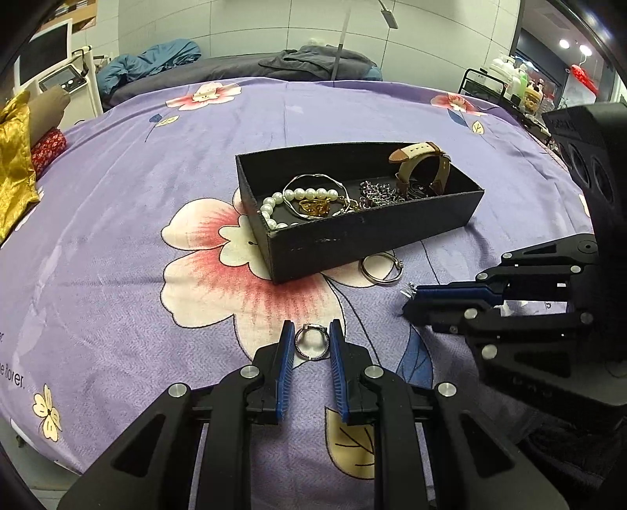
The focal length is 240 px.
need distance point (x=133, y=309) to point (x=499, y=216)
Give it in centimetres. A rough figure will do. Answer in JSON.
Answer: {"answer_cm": 35}
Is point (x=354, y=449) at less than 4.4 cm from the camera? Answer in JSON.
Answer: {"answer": false}
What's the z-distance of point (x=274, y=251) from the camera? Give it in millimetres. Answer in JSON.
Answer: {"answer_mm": 122}
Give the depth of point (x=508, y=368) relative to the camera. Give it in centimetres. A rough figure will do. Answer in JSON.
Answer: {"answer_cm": 6}
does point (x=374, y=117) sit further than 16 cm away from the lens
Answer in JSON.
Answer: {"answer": true}
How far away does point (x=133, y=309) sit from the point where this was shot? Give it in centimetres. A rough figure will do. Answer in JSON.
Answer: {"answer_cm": 12}
